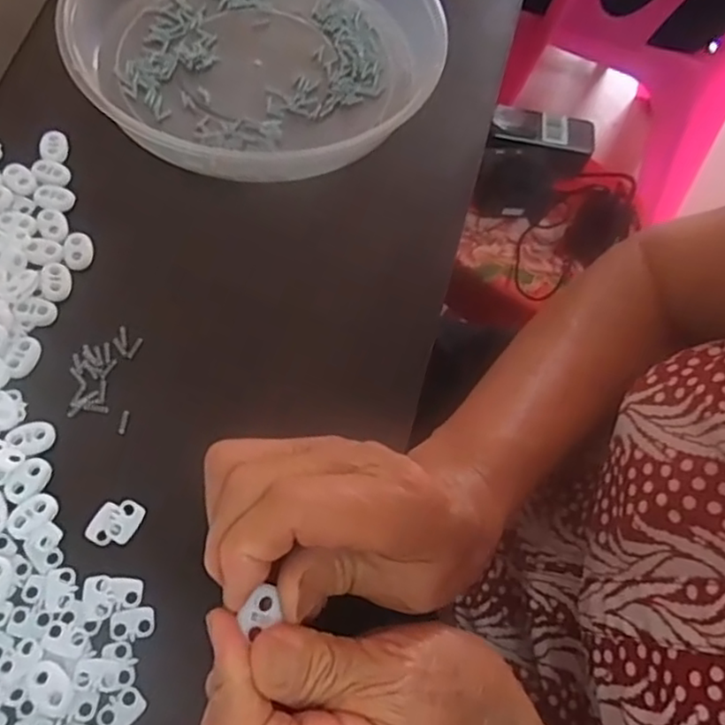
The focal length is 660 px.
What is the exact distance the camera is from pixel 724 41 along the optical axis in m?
1.044

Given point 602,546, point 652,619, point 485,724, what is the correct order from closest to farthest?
point 485,724 < point 652,619 < point 602,546

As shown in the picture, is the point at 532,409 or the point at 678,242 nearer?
the point at 532,409

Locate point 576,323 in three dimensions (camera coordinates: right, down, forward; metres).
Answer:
(0.108, -0.020, 0.342)

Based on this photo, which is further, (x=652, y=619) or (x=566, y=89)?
(x=566, y=89)

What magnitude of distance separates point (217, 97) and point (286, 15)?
95 millimetres

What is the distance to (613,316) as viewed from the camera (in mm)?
343

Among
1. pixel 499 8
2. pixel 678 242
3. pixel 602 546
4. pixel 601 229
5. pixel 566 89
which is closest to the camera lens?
pixel 602 546

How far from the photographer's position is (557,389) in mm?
317

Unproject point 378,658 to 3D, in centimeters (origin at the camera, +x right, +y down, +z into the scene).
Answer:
(0.5, 9.8, 21.9)

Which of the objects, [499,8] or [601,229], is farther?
[601,229]

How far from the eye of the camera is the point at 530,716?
25.6 centimetres

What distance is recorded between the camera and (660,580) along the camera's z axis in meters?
0.263

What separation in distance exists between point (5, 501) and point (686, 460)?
0.954ft

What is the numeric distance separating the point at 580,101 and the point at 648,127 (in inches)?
7.43

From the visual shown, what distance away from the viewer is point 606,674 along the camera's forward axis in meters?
0.287

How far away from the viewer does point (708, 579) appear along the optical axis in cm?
24.6

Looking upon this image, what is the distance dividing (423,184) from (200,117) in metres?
0.147

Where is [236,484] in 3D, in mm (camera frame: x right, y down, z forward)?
(-44, 42, 227)

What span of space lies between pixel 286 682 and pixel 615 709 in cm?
15.1

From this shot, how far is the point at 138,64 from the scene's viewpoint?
0.424m

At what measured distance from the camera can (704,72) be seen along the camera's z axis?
107.7 cm

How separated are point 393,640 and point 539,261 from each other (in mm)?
637
